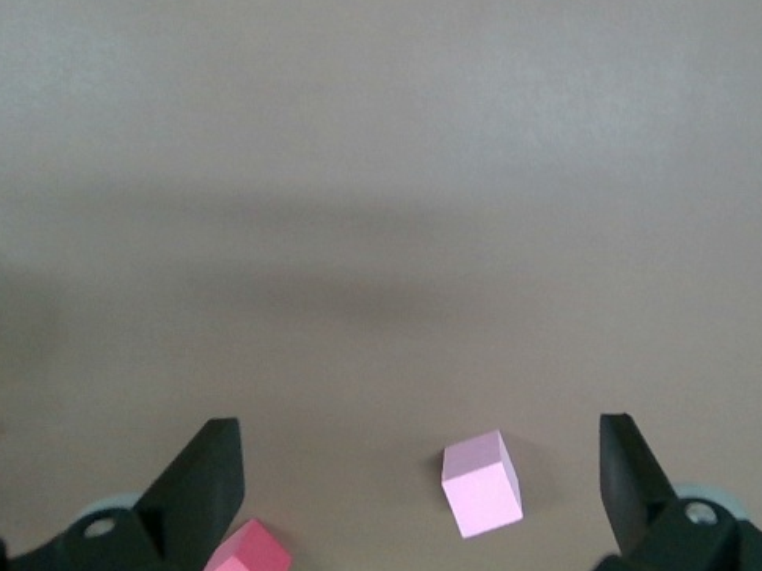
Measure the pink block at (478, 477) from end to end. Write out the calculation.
Actual size ≈ 8.2 cm
Opposite edges: (466, 440), (494, 527)
Apparent size = √((494 − 466)² + (527 − 440)²) = 91 px
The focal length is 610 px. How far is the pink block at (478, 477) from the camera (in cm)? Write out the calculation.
Distance from the camera = focal length × actual size ÷ apparent size = 610 × 8.2 ÷ 91 = 55.0 cm
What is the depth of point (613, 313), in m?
0.61
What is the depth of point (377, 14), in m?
0.58
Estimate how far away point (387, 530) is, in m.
0.63
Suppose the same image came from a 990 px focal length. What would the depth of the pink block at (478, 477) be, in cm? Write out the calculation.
Distance from the camera = focal length × actual size ÷ apparent size = 990 × 8.2 ÷ 91 = 89.2 cm
